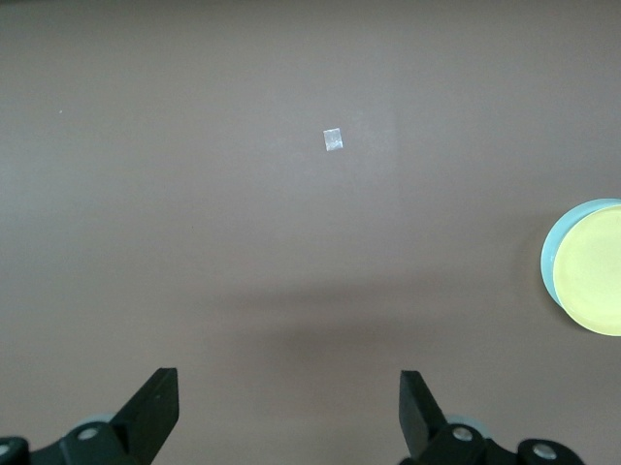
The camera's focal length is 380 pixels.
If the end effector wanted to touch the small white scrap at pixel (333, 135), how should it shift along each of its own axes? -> 3.8 centimetres right, then 17.6 centimetres up, then 40.1 centimetres forward
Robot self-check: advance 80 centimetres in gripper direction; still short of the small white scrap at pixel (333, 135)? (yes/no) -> no
